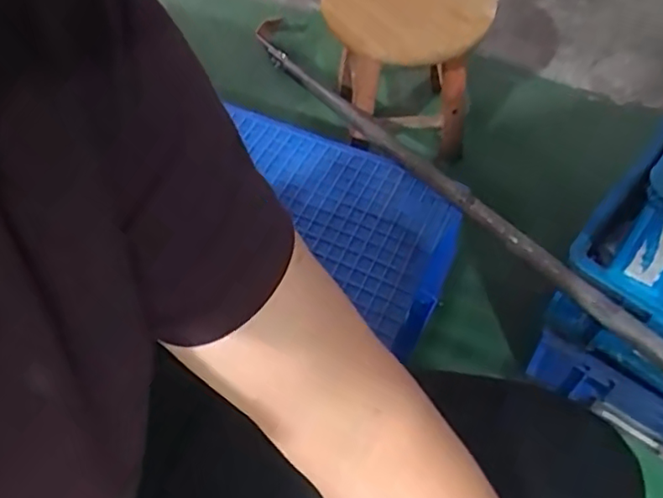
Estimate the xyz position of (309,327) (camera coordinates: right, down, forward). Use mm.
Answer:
(-10, 35, 274)

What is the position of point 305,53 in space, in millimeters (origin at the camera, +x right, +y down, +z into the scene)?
(-55, -425, 1351)

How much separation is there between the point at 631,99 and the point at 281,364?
3.617ft

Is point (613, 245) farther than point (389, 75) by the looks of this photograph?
No

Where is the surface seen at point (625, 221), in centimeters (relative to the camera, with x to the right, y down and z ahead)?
(32.2, -3.0, 67.1)

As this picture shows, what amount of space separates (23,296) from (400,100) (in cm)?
106.0

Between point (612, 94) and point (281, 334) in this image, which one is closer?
point (281, 334)

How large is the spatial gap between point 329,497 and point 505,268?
0.662m

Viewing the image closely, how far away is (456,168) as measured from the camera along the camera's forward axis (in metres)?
1.147

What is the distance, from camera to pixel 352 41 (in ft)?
3.008

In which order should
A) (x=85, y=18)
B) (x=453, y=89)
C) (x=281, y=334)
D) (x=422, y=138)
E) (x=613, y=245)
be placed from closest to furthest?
(x=85, y=18) < (x=281, y=334) < (x=613, y=245) < (x=453, y=89) < (x=422, y=138)

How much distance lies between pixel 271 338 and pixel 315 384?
0.038 meters

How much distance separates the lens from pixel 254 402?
0.277 meters

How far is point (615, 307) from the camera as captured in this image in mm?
570

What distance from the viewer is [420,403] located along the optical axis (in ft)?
1.023

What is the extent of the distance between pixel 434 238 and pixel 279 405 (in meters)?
0.611

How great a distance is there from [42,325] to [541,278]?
2.628ft

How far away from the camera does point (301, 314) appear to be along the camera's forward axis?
0.270 m

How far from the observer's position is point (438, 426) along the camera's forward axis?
12.31 inches

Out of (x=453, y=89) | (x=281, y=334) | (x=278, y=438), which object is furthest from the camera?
(x=453, y=89)

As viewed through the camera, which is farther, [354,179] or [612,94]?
[612,94]

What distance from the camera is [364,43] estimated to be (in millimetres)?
935

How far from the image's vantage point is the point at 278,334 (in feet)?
0.863
